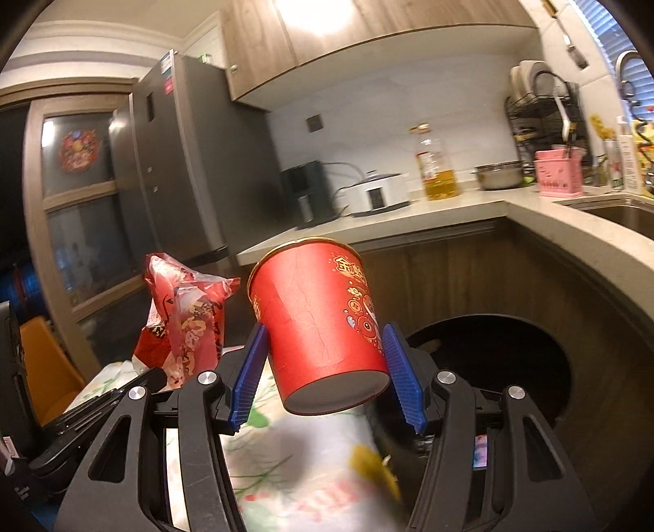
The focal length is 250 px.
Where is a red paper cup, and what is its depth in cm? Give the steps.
Position in the image: (307, 290)
Edge pixels: (270, 337), (373, 311)
Size in pixels = sqrt((373 - 270)**2 + (337 - 311)**2) = 106 px
Actual size ~ 5.0 cm
Depth = focal length * actual size / size in pixels = 250 * 5.0 / 106 = 11.8 cm
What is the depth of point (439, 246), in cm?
73.1
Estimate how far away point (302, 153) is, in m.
1.328
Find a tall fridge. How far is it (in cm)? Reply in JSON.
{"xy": [196, 167], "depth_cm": 81.5}
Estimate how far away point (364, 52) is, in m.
0.802
